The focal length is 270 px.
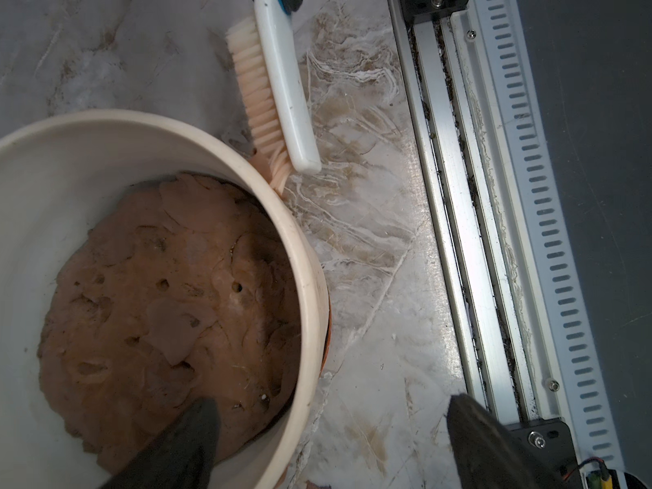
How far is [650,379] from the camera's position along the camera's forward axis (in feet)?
0.831

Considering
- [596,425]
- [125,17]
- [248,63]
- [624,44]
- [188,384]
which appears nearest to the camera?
[248,63]

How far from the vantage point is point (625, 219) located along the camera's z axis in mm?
274

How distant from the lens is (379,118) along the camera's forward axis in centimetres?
30.7

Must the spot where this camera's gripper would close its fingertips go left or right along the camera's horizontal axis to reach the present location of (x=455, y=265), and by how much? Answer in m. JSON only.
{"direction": "right", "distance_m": 0.133}

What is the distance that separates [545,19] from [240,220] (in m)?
0.393

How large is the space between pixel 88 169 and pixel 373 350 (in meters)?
0.260

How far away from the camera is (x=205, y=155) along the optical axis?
147mm

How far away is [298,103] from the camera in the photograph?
0.149 metres

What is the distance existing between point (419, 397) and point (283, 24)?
303 mm

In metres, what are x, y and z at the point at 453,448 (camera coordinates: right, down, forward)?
(0.043, 0.064, 0.088)

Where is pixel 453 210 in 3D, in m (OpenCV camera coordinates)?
(0.136, -0.033, 0.288)

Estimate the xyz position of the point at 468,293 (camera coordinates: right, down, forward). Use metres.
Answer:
(0.148, 0.048, 0.280)

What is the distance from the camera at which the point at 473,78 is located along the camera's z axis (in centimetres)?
30.5

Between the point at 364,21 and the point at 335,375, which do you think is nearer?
the point at 335,375

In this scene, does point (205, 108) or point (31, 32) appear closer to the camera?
point (205, 108)

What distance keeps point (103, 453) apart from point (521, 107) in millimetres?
456

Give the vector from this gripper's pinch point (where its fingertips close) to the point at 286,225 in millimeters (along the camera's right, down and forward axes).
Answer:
(-21, -62, 32)

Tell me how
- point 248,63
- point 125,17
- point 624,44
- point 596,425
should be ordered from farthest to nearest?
point 125,17
point 624,44
point 596,425
point 248,63

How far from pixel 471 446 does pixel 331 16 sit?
39.3 centimetres

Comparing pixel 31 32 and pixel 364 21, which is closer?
pixel 364 21

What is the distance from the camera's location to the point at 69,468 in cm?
16.2

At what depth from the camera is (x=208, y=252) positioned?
0.612ft

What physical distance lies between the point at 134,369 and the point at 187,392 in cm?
3.7

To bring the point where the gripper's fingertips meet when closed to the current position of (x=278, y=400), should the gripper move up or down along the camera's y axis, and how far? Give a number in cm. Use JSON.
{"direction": "down", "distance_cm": 4.2}

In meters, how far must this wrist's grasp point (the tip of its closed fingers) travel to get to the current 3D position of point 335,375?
0.198

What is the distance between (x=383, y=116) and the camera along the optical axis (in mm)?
307
